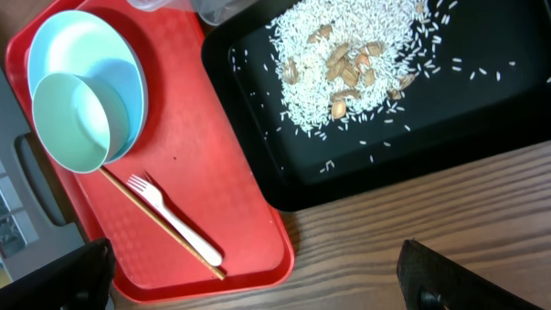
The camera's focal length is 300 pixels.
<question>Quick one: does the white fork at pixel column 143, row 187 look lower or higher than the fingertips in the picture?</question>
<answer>The white fork at pixel column 143, row 187 is higher in the picture.</answer>
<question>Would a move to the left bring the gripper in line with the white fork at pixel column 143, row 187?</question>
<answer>Yes</answer>
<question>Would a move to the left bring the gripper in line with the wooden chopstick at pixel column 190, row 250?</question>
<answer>Yes</answer>
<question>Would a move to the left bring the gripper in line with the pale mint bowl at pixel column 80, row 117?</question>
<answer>Yes</answer>
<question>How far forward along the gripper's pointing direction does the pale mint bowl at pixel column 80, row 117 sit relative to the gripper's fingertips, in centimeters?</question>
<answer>About 29.6 centimeters, forward only.</answer>
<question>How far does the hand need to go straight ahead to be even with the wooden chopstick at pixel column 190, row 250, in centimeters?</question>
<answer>Still 21.8 centimeters.</answer>
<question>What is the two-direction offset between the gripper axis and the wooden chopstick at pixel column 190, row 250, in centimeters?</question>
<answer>Shift 8.6 centimeters left and 21.1 centimeters down.</answer>
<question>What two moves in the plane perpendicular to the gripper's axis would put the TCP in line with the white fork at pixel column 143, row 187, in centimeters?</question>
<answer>To line the gripper up with the white fork at pixel column 143, row 187 in its own frame, it should move 14.7 centimeters left and 13.9 centimeters down.</answer>
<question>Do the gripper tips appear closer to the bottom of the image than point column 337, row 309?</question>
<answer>No.</answer>
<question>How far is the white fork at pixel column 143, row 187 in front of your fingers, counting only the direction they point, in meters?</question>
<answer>Around 0.253 meters forward.</answer>
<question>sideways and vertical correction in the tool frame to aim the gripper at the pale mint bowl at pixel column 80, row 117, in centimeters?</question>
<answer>Move the gripper 23.3 centimeters left and 5.8 centimeters down.</answer>
